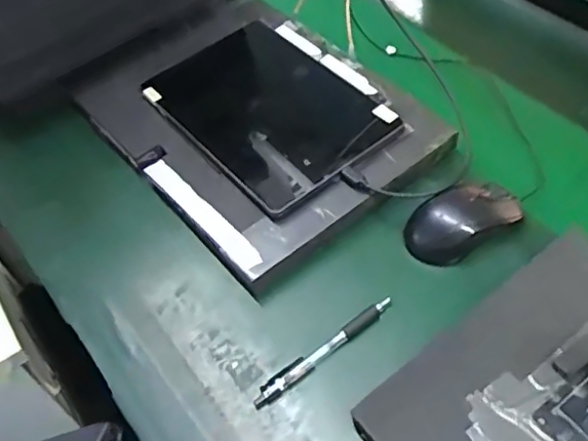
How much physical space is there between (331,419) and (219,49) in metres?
0.431

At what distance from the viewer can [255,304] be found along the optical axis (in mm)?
539

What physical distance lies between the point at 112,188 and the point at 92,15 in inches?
7.18

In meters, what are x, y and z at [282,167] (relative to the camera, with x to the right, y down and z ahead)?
(-0.011, -0.054, 0.628)

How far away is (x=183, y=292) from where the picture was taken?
0.557 metres

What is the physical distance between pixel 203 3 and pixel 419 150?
33.0cm

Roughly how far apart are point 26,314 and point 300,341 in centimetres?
63.0

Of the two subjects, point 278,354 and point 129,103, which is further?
point 129,103

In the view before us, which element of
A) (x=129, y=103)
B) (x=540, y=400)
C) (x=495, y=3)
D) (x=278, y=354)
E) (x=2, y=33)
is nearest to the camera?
(x=540, y=400)

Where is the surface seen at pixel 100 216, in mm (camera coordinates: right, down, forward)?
(-194, -4, 629)

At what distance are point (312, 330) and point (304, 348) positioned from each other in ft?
0.057

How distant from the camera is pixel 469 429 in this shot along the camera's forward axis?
430 millimetres

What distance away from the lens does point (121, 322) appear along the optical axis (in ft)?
1.802

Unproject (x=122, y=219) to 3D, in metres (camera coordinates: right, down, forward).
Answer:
(-0.170, 0.000, 0.623)

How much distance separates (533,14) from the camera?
87.6 cm

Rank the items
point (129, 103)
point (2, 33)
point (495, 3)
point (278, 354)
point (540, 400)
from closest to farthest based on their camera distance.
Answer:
point (540, 400), point (278, 354), point (2, 33), point (129, 103), point (495, 3)

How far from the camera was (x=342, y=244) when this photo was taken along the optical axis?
56.4cm

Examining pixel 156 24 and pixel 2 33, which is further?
pixel 156 24

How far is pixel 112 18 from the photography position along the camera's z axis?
0.672 meters

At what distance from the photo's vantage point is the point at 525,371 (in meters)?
0.448

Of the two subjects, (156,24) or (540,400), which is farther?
(156,24)

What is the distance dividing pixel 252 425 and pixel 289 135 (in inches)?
11.86

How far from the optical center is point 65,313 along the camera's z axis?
573 mm
